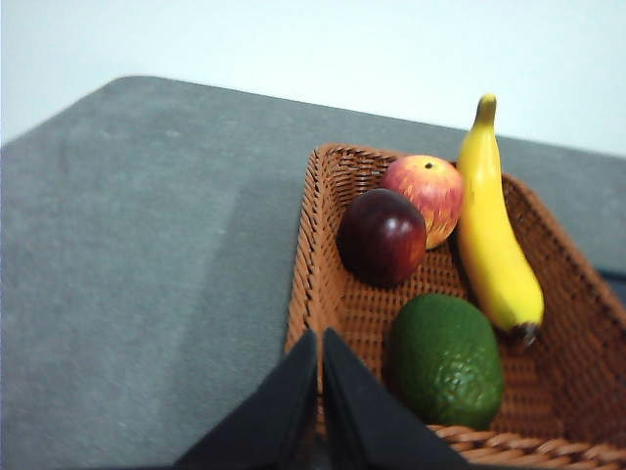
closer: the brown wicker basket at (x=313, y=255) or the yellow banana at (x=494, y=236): the brown wicker basket
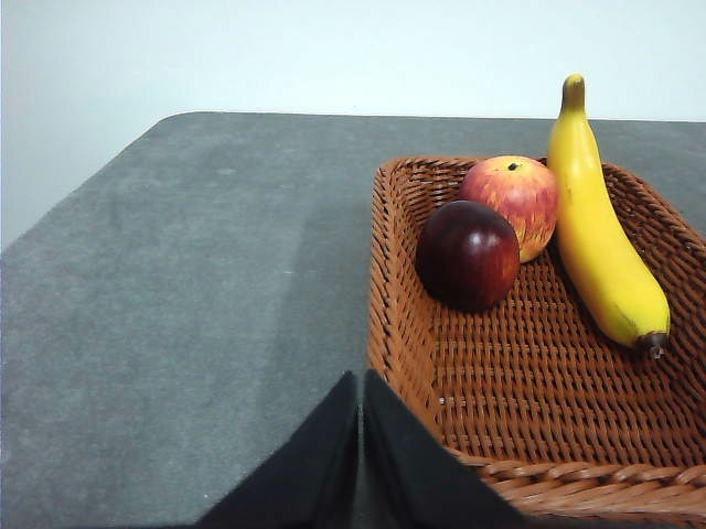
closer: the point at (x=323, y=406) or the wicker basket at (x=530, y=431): the point at (x=323, y=406)
